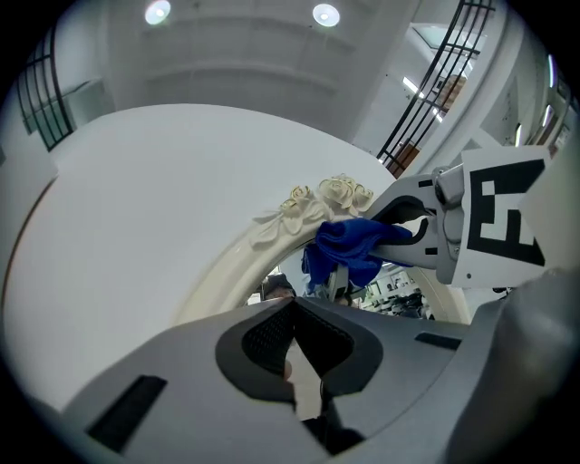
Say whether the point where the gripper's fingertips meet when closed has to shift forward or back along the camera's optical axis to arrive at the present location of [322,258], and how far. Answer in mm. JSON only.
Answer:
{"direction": "forward", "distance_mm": 49}

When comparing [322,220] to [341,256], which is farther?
[322,220]

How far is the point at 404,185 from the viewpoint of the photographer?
11.8 cm

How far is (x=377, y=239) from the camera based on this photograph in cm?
14.1

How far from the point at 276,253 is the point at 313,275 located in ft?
0.178

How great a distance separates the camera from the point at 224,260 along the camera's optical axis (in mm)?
120

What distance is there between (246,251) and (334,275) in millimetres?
106

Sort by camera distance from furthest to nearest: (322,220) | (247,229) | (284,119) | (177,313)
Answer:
(284,119) > (322,220) > (247,229) > (177,313)

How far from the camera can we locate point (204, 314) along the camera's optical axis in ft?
0.296

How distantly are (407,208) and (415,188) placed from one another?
0.031 metres

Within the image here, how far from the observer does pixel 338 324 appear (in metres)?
0.065

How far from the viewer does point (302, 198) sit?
0.539 ft

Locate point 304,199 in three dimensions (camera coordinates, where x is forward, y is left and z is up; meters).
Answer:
(0.165, -0.017, 0.038)

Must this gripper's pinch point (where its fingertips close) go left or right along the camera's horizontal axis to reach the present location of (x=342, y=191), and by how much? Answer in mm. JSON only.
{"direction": "right", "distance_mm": 66}

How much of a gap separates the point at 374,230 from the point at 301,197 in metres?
0.095

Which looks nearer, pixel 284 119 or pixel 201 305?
pixel 201 305

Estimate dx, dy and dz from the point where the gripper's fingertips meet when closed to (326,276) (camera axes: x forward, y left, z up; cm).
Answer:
(4.7, -3.5, -0.3)

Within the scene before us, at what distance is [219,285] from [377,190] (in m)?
0.418

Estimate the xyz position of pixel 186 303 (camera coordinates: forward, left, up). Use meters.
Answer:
(0.092, 0.090, -0.062)

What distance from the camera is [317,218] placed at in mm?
172

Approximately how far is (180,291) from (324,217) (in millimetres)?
180

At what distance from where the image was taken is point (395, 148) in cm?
207.9

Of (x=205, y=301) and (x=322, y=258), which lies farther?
(x=322, y=258)

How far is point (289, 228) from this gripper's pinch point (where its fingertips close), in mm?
71

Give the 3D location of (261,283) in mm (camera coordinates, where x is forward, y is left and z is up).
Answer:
(133, 31, -54)

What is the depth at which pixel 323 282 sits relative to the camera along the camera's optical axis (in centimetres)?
15.8

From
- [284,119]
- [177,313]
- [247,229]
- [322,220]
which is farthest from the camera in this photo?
[284,119]
